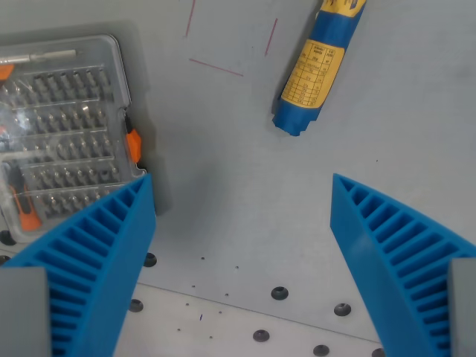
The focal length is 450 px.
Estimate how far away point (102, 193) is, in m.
0.393
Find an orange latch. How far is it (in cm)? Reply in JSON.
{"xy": [133, 145], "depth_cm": 38.0}
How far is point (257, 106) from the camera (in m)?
0.381
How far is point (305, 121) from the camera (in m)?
0.355
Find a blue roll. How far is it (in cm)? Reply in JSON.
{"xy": [316, 71], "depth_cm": 33.5}
